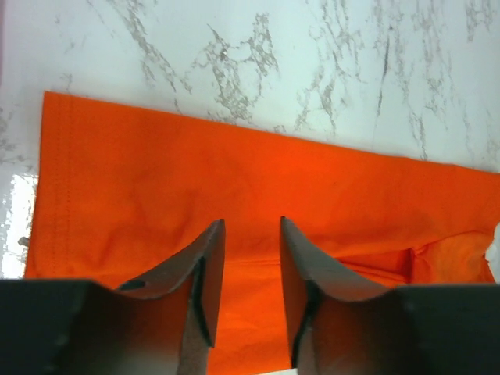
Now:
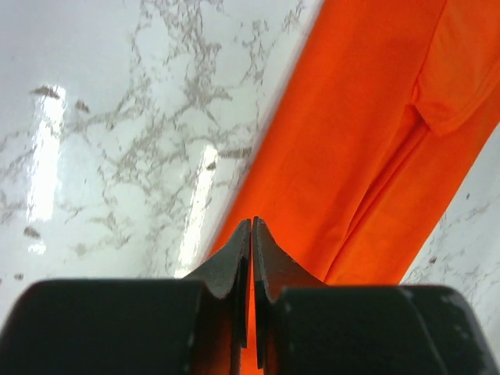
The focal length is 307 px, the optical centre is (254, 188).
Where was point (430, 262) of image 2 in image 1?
hidden
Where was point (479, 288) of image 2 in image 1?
hidden
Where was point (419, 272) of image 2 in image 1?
hidden
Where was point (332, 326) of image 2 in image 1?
on the gripper
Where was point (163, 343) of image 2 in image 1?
on the gripper
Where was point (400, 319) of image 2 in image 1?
on the gripper
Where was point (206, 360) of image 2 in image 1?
on the gripper
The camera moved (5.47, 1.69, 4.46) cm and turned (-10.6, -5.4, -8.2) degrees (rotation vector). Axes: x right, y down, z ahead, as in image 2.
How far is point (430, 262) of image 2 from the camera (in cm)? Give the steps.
Same point in image 1: hidden, so can't triangulate
Depth by eye ≈ 36.1 cm
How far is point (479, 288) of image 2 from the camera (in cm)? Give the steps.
Same point in image 1: hidden, so can't triangulate
Depth by eye ≈ 41.9 cm
